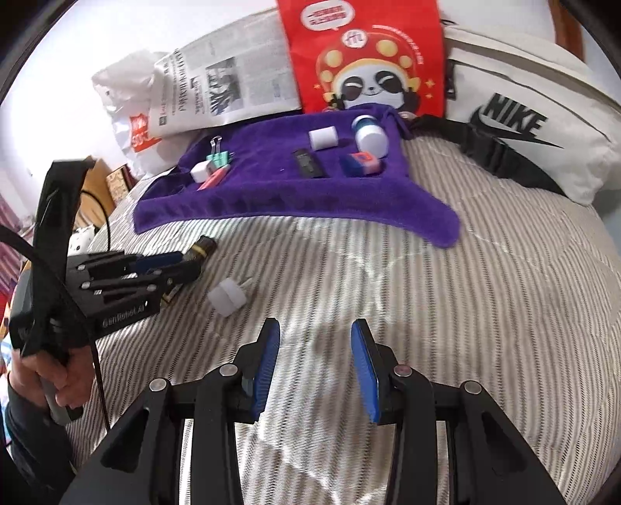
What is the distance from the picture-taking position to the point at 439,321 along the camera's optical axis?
13.4 centimetres

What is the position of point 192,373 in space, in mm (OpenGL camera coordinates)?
(-88, -79, -141)

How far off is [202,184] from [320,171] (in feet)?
0.533

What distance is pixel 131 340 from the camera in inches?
6.61

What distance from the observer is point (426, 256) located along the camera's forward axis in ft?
0.547

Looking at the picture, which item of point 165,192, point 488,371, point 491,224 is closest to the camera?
point 488,371

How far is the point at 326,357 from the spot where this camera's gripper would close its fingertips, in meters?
0.022

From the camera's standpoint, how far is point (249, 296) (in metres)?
0.176

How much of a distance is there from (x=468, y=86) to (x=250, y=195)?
329 millimetres

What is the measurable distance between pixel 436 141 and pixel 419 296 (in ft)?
0.862

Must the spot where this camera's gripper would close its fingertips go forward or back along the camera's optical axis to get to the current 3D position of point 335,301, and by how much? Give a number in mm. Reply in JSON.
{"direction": "forward", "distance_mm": 31}

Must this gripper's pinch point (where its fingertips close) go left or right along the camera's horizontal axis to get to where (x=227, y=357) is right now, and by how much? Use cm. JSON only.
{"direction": "left", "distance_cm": 6.1}

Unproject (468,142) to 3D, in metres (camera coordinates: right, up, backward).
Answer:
(0.197, 0.156, -0.232)

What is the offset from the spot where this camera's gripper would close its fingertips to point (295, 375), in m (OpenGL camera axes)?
(-0.013, -0.031, -0.003)

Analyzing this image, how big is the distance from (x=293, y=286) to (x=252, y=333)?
0.149ft

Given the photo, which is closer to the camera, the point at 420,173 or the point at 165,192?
the point at 420,173

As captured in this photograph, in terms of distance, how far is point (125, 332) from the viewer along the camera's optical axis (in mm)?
175

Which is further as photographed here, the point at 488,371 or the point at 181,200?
the point at 181,200

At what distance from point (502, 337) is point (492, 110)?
0.288m

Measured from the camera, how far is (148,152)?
359mm

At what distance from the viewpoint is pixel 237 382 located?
7.1 cm

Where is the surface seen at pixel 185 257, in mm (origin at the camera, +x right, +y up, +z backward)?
(-125, 6, -205)

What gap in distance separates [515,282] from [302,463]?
189 mm

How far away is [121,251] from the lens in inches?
6.76

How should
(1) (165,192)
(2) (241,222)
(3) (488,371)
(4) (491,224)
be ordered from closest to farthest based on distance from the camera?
(3) (488,371) → (4) (491,224) → (2) (241,222) → (1) (165,192)

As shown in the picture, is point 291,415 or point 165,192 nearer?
point 291,415

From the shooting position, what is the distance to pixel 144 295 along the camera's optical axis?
123mm
